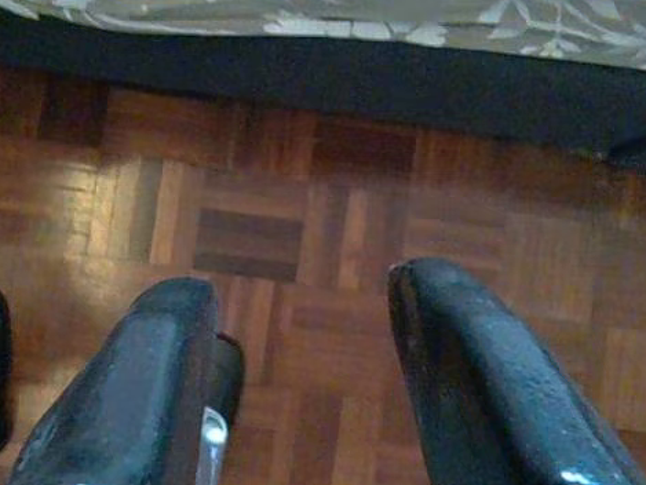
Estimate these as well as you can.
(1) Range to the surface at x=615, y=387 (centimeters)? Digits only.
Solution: 74.4
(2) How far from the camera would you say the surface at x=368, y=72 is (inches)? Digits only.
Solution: 21.5
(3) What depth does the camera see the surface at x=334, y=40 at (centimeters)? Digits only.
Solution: 49.3
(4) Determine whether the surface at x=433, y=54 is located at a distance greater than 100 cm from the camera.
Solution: no
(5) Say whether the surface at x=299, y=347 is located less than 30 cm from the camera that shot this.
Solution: no
